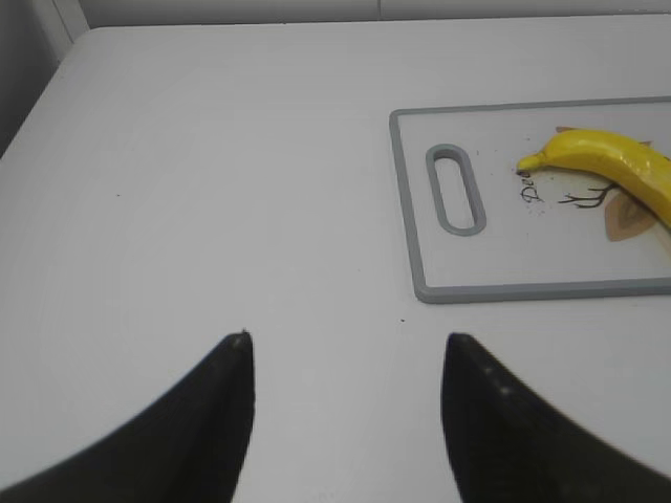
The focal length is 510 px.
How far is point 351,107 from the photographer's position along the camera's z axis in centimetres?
54.1

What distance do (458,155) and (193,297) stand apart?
0.882 feet

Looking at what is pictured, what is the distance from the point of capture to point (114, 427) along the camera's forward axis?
33.6 centimetres

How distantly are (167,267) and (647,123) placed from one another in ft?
1.531

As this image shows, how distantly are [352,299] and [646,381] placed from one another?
0.673 feet

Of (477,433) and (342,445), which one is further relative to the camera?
(342,445)

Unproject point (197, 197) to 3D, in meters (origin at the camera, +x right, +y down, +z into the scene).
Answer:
(-0.127, -0.035, 0.465)

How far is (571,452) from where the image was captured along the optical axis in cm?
7.2

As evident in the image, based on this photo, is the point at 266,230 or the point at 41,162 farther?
the point at 41,162

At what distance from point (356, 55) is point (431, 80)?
97mm

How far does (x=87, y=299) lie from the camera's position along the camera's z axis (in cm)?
39.9

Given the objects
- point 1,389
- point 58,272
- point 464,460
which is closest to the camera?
point 464,460

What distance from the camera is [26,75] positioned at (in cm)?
63.2

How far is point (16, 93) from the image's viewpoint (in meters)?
0.614

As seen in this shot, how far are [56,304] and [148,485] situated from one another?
385 mm

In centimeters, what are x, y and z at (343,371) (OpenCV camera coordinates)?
(0.4, 9.3, 35.5)

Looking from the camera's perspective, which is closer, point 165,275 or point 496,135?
point 165,275

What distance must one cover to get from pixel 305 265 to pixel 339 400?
0.114 meters

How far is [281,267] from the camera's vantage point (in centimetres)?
41.2

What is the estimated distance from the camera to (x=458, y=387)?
0.105m

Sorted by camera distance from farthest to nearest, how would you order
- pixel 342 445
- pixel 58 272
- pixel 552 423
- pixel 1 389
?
pixel 58 272 > pixel 1 389 > pixel 342 445 > pixel 552 423

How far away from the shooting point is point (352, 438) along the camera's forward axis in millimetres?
327

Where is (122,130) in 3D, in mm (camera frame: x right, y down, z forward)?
(-220, -108, 529)
